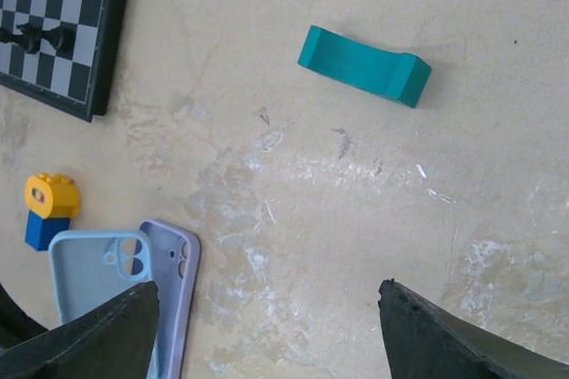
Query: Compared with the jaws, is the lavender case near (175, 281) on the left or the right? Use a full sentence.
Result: The lateral correction needed for the lavender case is to the left.
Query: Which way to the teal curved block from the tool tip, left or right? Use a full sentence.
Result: To reach the teal curved block, the hand has to go right.
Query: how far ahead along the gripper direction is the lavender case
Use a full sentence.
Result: The along-axis distance from the fingertips to the lavender case works out to 15.2 centimetres.
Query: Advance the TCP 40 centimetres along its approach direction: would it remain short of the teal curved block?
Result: no
